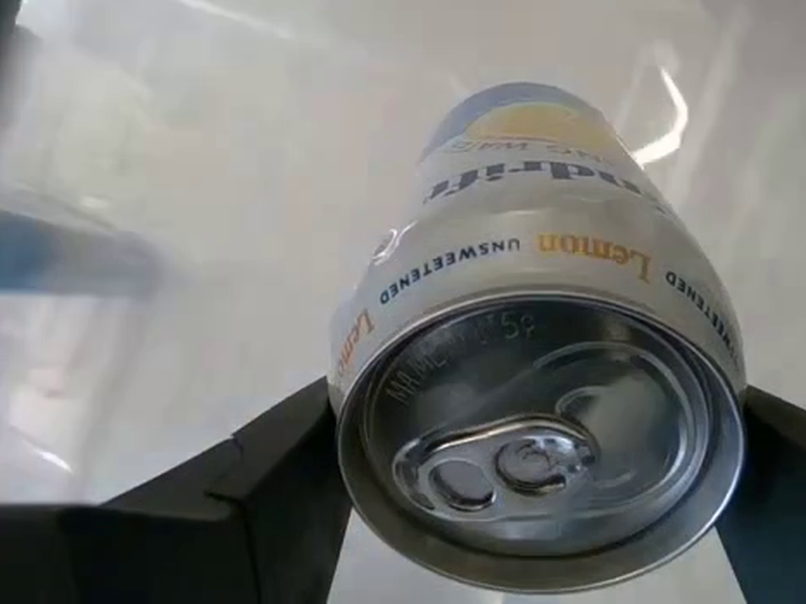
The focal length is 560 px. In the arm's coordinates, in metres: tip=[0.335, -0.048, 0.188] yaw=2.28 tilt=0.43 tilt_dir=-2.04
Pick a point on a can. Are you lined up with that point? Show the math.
Can: at (537, 378)
Where the gripper would land: (534, 396)
Error right in the image ≈ 0.003 m
Error up in the image ≈ 0.007 m
Image right, in the arm's axes = (cos(yaw), sin(yaw)) = (cos(2.28), sin(2.28)) = (-0.651, 0.759)
Image up, in the arm's axes = (-sin(yaw), cos(yaw)) = (-0.759, -0.651)
Move = error right × image right + error up × image up = 0.003 × (-0.651, 0.759) + 0.007 × (-0.759, -0.651) = (-0.007, -0.002) m
Target = tip + move = (0.335, -0.048) + (-0.007, -0.002) = (0.328, -0.050) m
Length of the move = √((-0.007)² + (-0.002)²) = 0.007 m
Lined up (within 0.02 m)? 0.007 < 0.02, so yes
